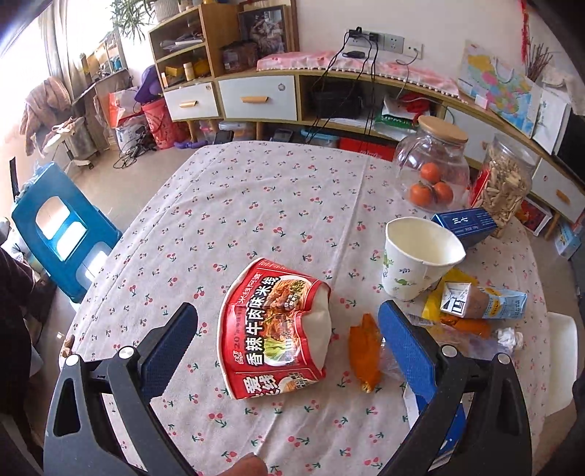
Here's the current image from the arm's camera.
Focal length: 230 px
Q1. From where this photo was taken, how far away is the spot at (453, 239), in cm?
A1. 17.9 cm

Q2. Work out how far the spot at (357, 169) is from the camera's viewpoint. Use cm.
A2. 36.9 cm

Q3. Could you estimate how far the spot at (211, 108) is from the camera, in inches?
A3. 35.9 in

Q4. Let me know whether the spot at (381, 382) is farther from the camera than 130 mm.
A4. yes

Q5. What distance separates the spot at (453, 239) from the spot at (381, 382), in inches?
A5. 6.2 in

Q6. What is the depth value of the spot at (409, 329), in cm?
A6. 8.0 cm

